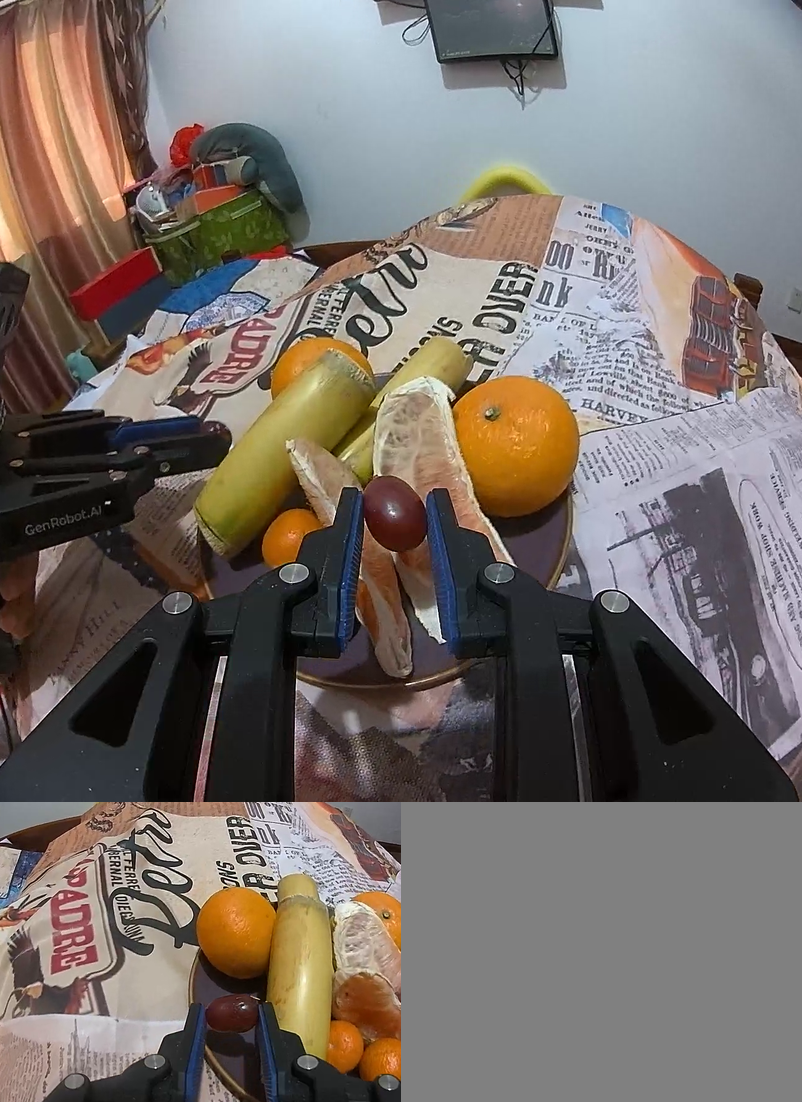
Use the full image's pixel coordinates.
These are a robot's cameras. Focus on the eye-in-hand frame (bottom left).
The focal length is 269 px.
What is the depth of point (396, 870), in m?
0.395
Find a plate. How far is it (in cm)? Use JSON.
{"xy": [229, 1081], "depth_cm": 12.8}
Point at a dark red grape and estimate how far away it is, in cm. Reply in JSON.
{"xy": [231, 1013], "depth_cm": 11.8}
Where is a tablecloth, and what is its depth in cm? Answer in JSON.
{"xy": [58, 967], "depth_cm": 16.5}
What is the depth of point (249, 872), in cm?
31.4
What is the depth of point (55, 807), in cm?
100.7
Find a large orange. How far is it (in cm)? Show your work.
Location: (235, 933)
Edges: (227, 975), (241, 887)
Span in the image = √((241 - 227)² + (975 - 887)²) = 89 px
True span ≈ 5.7 cm
Distance from the camera = focal length · true span / span in the image = 269 · 5.7 / 89 = 17.2 cm
